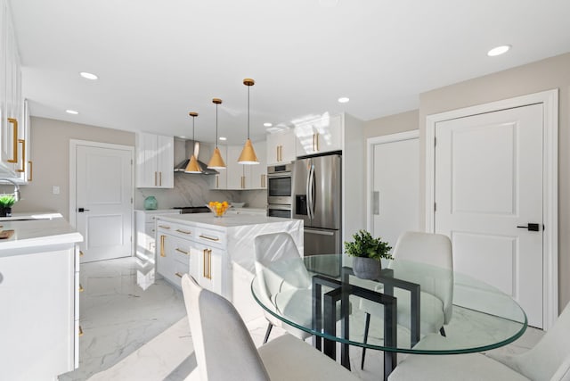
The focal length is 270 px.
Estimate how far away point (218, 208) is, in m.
3.045
